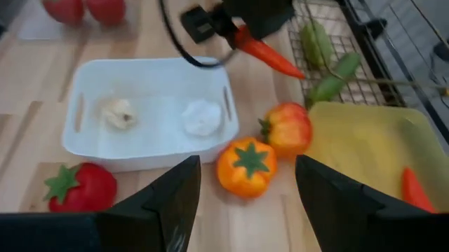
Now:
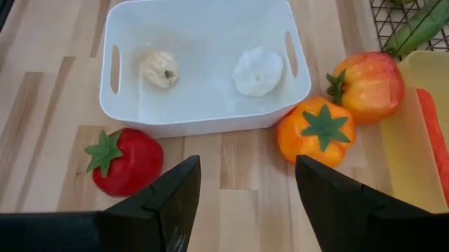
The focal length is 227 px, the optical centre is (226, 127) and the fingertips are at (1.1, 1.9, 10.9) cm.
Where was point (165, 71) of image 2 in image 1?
[125, 115]
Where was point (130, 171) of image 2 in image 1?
[85, 198]
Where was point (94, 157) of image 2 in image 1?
[52, 188]
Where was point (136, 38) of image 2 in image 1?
[101, 88]
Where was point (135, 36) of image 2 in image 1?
[100, 87]
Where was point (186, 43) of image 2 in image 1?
[145, 93]
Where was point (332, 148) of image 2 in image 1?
[257, 176]
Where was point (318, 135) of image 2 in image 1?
[245, 166]
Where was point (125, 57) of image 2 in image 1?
[89, 103]
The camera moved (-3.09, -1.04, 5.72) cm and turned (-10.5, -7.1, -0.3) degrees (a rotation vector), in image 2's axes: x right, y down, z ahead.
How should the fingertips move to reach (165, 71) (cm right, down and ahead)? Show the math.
In image 1: (125, 115)
Lens distortion: small, but the parallax is too slight for a reliable depth
Depth by eye ≈ 26.4 cm
Right of the camera = (x - centre x) × depth / focal length = (165 - 226) × 26.4 / 227 = -7.1 cm
Down from the camera = (y - centre y) × depth / focal length = (71 - 127) × 26.4 / 227 = -6.5 cm
From the fingertips = (right, down, depth) - fingertips = (-7.1, -6.5, 26.4) - (1.1, 1.9, 10.9) = (-8.2, -8.4, 15.5) cm
Between the fingers? no
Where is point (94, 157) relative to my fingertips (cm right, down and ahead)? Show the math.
In image 1: (52, 188)
Lens distortion: small, but the parallax is too slight for a reliable depth
Depth by eye ≈ 20.8 cm
Right of the camera ≈ -12.3 cm
Down from the camera ≈ 2.8 cm
From the fingertips = (right, down, depth) - fingertips = (-12.3, 2.8, 20.8) - (1.1, 1.9, 10.9) = (-13.4, 0.9, 9.9) cm
Between the fingers? no
